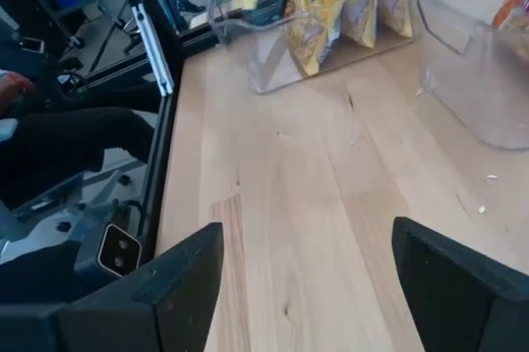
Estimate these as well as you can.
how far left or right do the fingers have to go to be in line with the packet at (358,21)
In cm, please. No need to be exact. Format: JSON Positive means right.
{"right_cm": 9}
